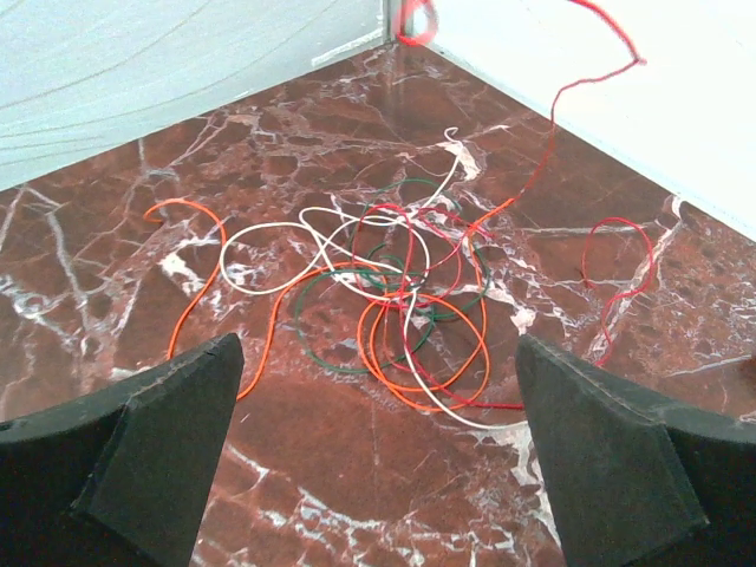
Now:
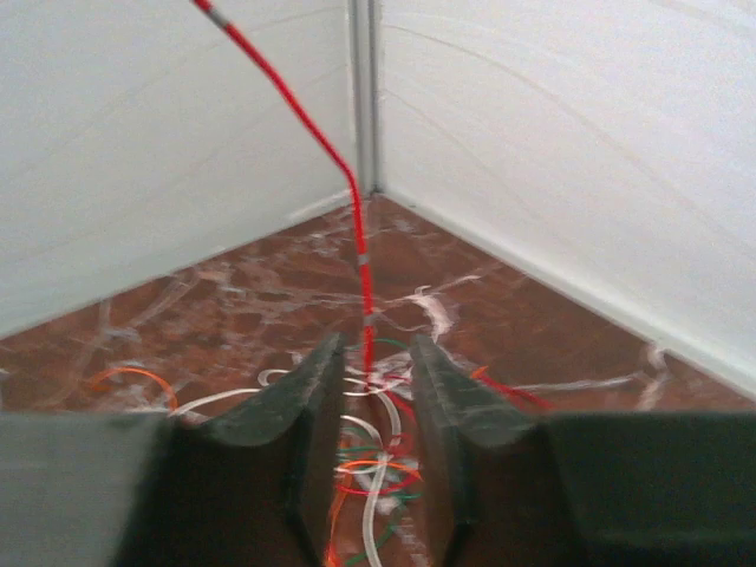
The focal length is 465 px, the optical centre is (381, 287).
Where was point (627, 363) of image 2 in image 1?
[647, 211]
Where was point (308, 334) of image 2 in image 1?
[341, 177]
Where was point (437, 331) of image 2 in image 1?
[466, 177]
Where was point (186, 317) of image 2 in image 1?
[220, 158]
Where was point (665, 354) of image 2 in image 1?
[683, 205]
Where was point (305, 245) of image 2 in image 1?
[332, 89]
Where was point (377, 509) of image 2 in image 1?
[410, 324]
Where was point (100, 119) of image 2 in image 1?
out of view
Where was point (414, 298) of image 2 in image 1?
[443, 145]
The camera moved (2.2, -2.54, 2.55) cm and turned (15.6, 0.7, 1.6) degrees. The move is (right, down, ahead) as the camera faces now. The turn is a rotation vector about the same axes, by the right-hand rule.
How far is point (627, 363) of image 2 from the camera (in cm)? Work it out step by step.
Match in image 1: (647, 211)
Lens distortion: small
With the camera's turn undone = (647, 211) rotated by (-15.6, -0.7, -1.6) degrees = (637, 331)
Parallax in y = 331 - 363 = -32 px
Pixels from centre = 331 - 287 = 44 px
Depth = (focal length · move down - pixels from centre · move ahead) / parallax = (465 · (-2.54) - 44 · 2.55) / (-32) = (-1181.1 - 112.2) / (-32) = -1293.3 / (-32) = 40.4 cm
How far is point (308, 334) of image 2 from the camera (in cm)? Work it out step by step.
Match in image 1: (341, 177)
Lens distortion: small
With the camera's turn undone = (341, 177) rotated by (-15.6, -0.7, -1.6) degrees = (335, 307)
Parallax in x = 335 - 308 = 27 px
Pixels from centre = 335 - 381 = -46 px
Depth = (focal length · move right - pixels from centre · move ahead) / parallax = (465 · 2.2 - (-46) · 2.55) / 27 = (1023 - (-117.3)) / 27 = 1140.3 / 27 = 42.2 cm
